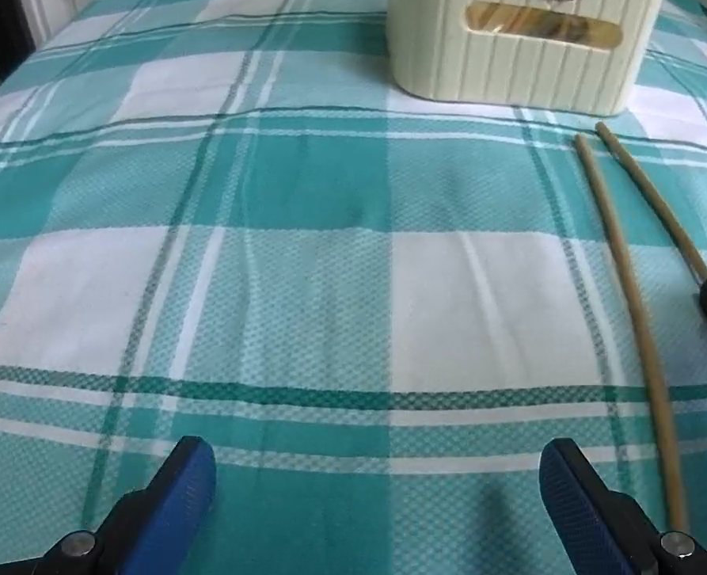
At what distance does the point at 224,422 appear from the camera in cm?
15.1

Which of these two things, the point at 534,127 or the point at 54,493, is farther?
the point at 534,127

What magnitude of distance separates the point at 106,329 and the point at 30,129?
0.21 meters

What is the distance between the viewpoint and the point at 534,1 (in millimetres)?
217

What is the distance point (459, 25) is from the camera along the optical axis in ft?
0.77

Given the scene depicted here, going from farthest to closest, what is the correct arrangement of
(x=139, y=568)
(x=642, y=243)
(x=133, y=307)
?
(x=642, y=243), (x=133, y=307), (x=139, y=568)

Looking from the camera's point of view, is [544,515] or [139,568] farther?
[544,515]

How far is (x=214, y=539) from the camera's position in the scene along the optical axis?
12.7cm

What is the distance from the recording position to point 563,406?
0.15m

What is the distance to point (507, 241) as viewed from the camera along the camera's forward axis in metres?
0.20

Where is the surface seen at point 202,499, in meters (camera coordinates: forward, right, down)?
(0.113, -0.039, 0.054)

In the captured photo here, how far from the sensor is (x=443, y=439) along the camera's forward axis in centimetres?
14.8

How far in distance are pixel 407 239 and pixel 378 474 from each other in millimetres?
99

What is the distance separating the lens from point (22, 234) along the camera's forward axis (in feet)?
0.69

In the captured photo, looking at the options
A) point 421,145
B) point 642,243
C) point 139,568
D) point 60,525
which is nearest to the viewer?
point 139,568

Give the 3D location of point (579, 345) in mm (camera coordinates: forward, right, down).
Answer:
(166, 83, 21)

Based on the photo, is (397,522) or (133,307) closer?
(397,522)

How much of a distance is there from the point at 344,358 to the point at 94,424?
92 millimetres

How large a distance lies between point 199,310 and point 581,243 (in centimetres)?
16.4

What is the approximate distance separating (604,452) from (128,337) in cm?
17.5

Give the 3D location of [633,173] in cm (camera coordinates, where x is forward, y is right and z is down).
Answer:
(23.4, 15.4, -6.5)

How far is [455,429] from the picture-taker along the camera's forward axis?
15.0 cm

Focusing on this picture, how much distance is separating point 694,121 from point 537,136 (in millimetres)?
157
